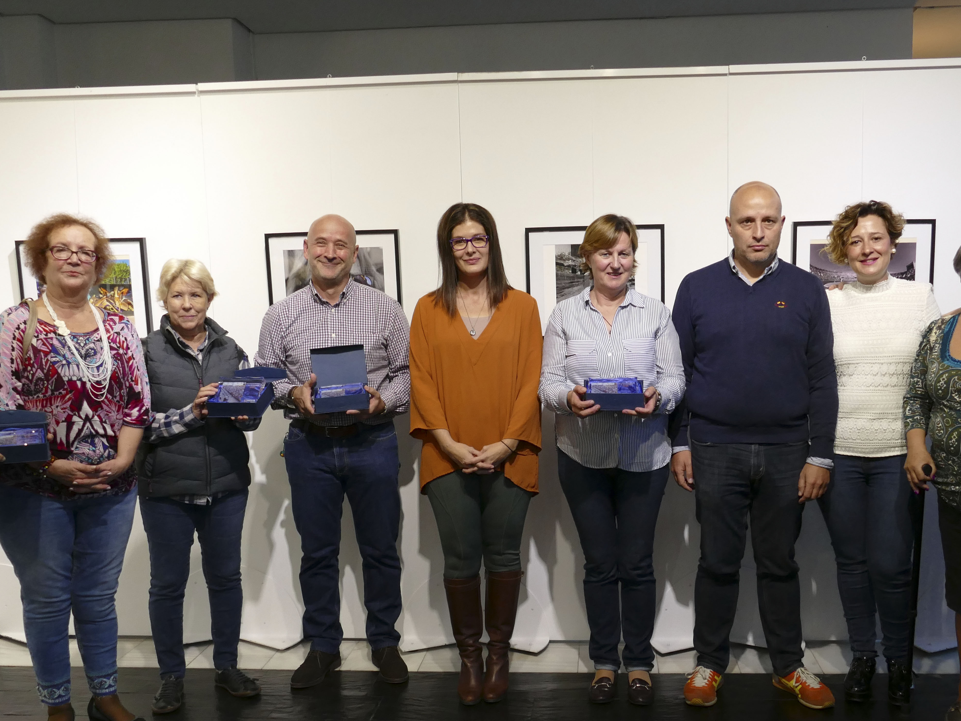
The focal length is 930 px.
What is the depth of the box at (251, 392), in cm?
307.7
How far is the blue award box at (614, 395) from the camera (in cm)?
290.0
